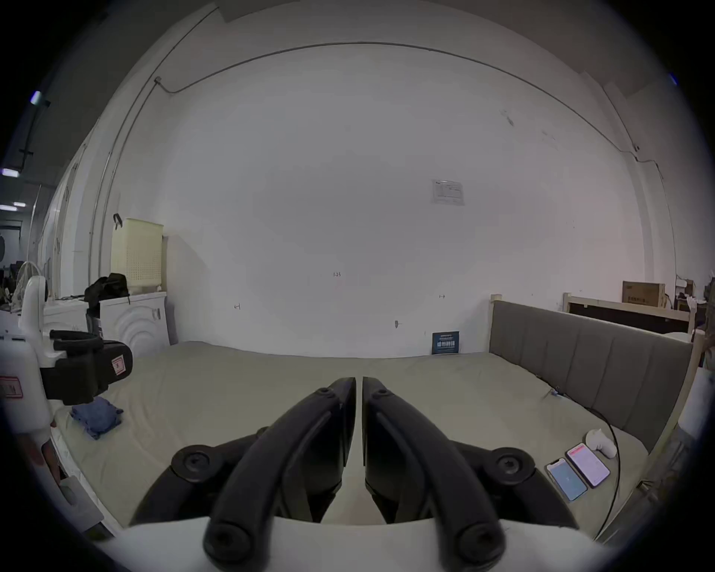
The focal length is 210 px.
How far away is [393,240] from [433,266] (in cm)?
27.3

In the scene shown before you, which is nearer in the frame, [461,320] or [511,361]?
[511,361]

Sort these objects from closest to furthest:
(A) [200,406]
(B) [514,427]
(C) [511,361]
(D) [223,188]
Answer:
1. (B) [514,427]
2. (A) [200,406]
3. (C) [511,361]
4. (D) [223,188]

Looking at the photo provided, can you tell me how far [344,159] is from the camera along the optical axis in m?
1.14

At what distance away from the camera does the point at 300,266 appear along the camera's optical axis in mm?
1164

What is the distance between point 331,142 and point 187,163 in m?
1.17

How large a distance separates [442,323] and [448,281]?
0.24 meters

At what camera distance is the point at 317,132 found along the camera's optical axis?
1.12 m

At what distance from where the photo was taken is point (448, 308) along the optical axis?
116.6 centimetres

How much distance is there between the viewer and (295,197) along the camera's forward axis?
3.763ft

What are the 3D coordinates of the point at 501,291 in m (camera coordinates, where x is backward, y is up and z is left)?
(-1.158, -0.034, -0.920)

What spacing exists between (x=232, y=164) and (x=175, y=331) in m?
1.30

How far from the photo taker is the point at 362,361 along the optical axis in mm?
1062

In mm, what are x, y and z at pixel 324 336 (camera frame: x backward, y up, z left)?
(-1174, -286, 185)

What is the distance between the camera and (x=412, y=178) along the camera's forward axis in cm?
113.9

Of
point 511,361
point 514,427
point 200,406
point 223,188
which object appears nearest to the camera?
point 514,427

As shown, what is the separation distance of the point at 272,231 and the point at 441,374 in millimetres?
1172

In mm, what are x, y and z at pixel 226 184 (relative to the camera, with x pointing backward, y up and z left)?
(-1139, 687, 878)

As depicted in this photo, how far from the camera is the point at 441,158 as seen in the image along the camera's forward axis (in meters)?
1.13

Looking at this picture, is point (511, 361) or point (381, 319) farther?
point (381, 319)

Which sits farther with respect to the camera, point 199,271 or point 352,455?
point 199,271

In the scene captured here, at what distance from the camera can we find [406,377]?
0.85 m

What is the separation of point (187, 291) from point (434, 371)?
1.63 m
